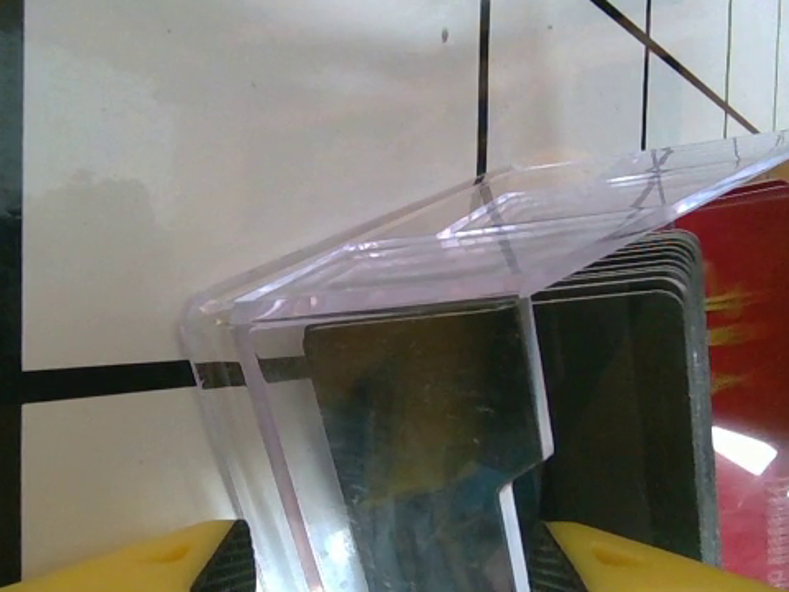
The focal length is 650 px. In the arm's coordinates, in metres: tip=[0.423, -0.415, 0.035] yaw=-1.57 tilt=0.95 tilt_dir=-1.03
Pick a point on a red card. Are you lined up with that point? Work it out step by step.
Red card: at (753, 379)
Spot straight below the gripper: (300, 522)
Gap right in the image ≈ 0.053 m
Gap up in the image ≈ 0.023 m
Image right, in the arm's axes = (cos(yaw), sin(yaw)) = (cos(-1.57), sin(-1.57)) = (0.001, -1.000)
Image up, in the arm's axes = (-sin(yaw), cos(yaw)) = (1.000, 0.001)
Move = gap right × image right + gap up × image up = 0.053 × (0.001, -1.000) + 0.023 × (1.000, 0.001) = (0.023, -0.053) m
Target = tip + move = (0.423, -0.415) + (0.023, -0.053) = (0.446, -0.468) m
Distance to move = √(0.023² + (-0.053)²) = 0.058 m
Lined up (within 0.02 m)? 0.058 ≥ 0.02, so no
